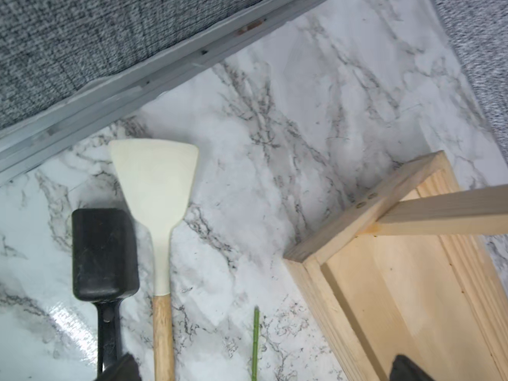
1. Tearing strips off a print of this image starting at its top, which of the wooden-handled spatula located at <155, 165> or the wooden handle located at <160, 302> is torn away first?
the wooden-handled spatula
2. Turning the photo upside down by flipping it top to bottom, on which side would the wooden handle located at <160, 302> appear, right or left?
left
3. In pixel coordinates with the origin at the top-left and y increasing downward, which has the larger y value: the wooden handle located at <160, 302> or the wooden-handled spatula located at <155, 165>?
the wooden handle
